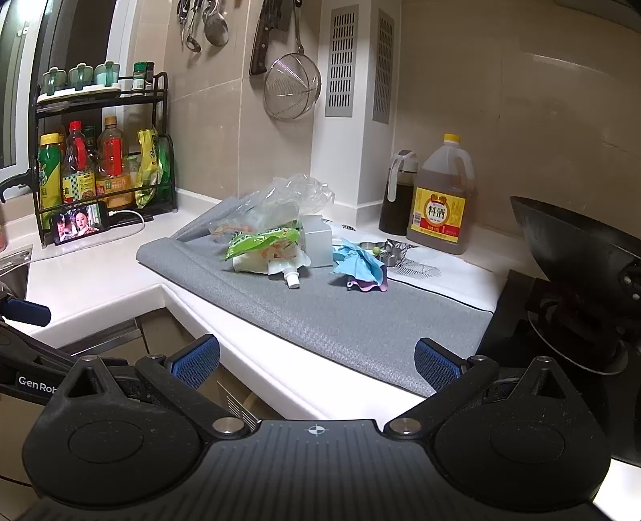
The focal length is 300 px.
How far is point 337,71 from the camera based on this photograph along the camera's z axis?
0.603 meters

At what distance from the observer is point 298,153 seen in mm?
693

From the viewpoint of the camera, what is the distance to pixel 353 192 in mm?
688

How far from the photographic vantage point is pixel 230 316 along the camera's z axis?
34.8 cm

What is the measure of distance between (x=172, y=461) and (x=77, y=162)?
794 mm

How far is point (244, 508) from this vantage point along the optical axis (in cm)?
3.4

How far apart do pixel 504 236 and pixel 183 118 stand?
33.94 inches

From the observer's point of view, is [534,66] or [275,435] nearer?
[275,435]

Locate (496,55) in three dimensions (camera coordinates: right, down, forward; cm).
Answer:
(41.7, -49.9, 47.6)

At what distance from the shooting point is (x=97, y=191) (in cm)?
60.4

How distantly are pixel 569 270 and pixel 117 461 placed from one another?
1.328 ft

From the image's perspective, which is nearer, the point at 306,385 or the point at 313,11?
the point at 306,385

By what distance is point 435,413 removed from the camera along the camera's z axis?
60mm

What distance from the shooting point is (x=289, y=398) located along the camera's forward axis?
0.242 meters

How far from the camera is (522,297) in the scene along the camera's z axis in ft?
1.365

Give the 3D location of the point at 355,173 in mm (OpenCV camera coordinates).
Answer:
(84, -220, 669)

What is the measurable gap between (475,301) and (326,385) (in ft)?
0.841

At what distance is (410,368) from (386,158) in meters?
0.601

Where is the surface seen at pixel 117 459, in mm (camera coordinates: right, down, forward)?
(-38, 36, 38)

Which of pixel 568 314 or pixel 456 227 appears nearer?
pixel 568 314

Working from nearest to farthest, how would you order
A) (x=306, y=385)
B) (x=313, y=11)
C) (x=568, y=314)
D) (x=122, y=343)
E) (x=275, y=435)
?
(x=275, y=435) < (x=306, y=385) < (x=568, y=314) < (x=122, y=343) < (x=313, y=11)

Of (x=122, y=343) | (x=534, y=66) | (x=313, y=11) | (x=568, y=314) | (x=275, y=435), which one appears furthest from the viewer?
(x=313, y=11)

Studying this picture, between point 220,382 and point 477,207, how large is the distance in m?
0.652
